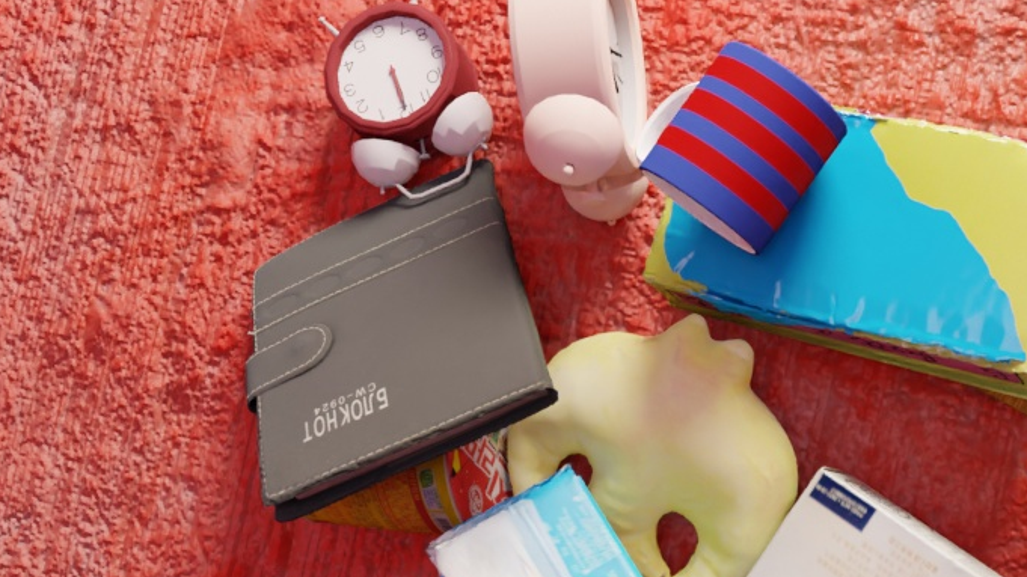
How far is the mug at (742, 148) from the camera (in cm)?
70.3
